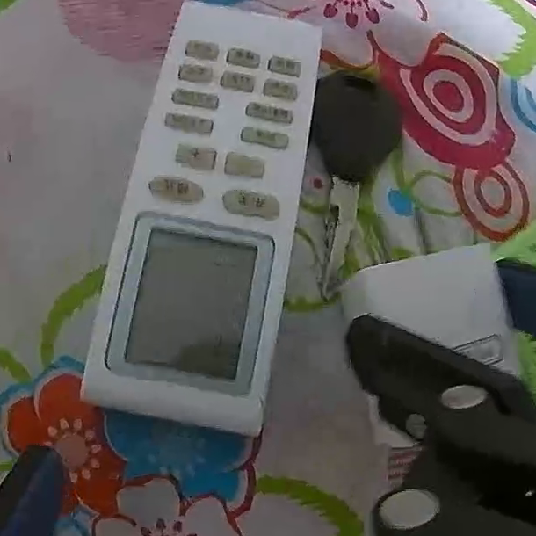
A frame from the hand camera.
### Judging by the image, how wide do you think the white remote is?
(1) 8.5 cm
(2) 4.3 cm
(2)

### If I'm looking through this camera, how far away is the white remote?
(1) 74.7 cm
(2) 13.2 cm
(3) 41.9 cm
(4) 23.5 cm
(2)

